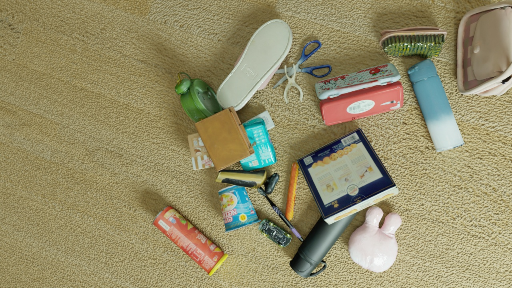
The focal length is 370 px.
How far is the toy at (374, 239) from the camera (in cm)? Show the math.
Edges: (393, 212), (373, 271)
Actual size across the view: about 15.6 cm
Size in the image = sqrt((393 - 373)^2 + (271 - 212)^2) = 62 px
Distance = focal length * actual size / size in the image = 370 * 15.6 / 62 = 93.1 cm
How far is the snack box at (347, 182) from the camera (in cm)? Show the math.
Edges: (311, 191), (380, 160)
Actual size across the view: about 18.5 cm
Size in the image = sqrt((380 - 311)^2 + (191 - 160)^2) = 76 px
Distance = focal length * actual size / size in the image = 370 * 18.5 / 76 = 90.1 cm
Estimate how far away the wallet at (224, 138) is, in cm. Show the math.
Edges: (213, 114), (236, 162)
Actual size across the view: about 12.9 cm
Size in the image = sqrt((236 - 213)^2 + (162 - 114)^2) = 53 px
Distance = focal length * actual size / size in the image = 370 * 12.9 / 53 = 90.1 cm
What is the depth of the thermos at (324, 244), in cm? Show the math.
Edges: (345, 217), (307, 277)
Actual size across the view: about 18.1 cm
Size in the image = sqrt((345 - 307)^2 + (277 - 217)^2) = 71 px
Distance = focal length * actual size / size in the image = 370 * 18.1 / 71 = 94.3 cm
